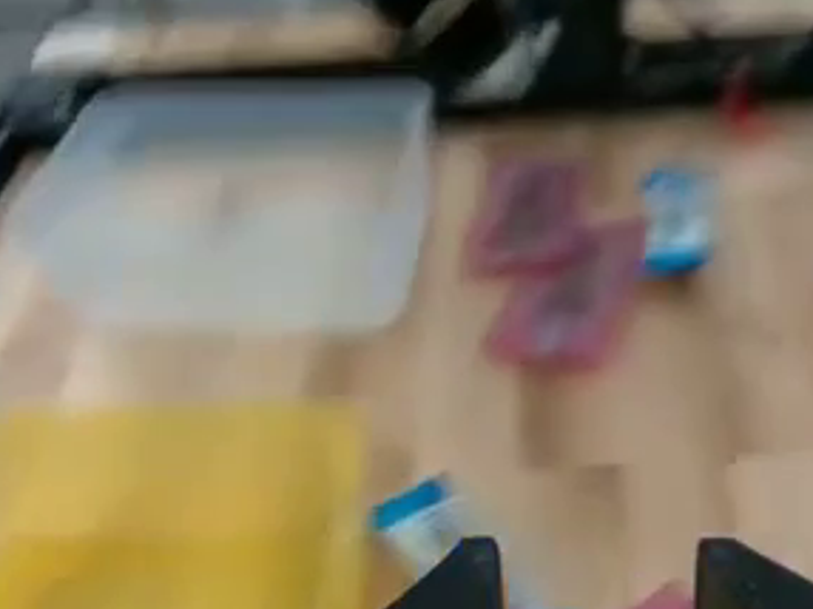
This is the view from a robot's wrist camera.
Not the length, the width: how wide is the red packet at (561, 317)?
4.6 cm
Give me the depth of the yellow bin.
36.3 cm
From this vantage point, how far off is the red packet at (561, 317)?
44.4 cm
